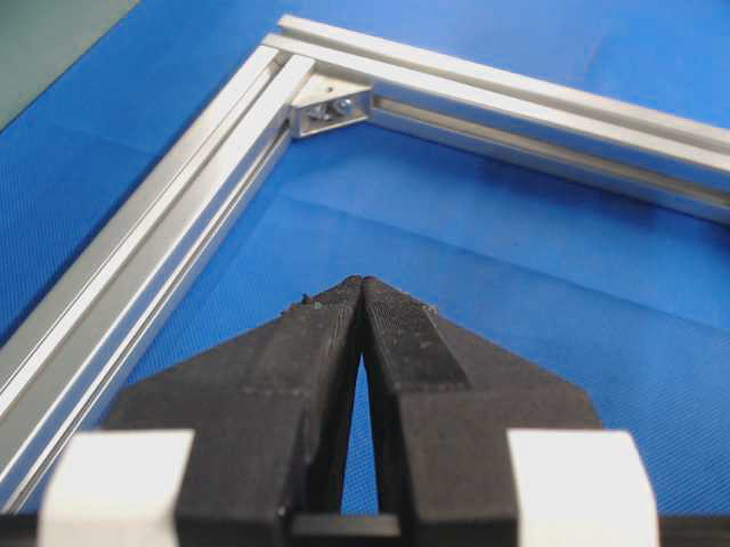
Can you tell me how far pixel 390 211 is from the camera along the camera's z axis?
0.294 m

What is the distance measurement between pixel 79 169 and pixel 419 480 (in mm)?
277

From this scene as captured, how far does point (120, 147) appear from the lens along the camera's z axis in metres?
0.315

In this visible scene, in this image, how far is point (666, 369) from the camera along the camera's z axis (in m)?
0.248

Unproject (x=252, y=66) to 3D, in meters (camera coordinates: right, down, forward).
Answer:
(-0.044, -0.089, 0.321)

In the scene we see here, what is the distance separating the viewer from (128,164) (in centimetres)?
30.8

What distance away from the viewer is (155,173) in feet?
0.902

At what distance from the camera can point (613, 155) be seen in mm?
289

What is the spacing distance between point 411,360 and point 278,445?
2.7 cm

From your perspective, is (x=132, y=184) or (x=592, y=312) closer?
(x=592, y=312)

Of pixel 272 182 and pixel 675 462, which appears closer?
pixel 675 462

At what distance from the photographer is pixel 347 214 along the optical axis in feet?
0.957

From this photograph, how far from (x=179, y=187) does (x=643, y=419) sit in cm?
18.2

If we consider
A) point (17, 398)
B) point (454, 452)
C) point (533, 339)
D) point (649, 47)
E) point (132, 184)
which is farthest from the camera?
point (649, 47)

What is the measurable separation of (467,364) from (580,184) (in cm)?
24.0

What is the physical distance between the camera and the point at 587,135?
284mm

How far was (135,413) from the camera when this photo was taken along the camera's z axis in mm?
72

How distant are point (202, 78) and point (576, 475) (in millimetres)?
320

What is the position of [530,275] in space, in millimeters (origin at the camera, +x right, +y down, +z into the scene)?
(67, 3, 274)

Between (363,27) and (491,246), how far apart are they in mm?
163

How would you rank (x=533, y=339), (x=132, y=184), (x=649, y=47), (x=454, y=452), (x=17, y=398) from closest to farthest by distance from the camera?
(x=454, y=452) < (x=17, y=398) < (x=533, y=339) < (x=132, y=184) < (x=649, y=47)

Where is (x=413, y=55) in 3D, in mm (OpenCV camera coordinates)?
(27, -93, 314)

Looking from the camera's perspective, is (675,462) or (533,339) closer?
(675,462)
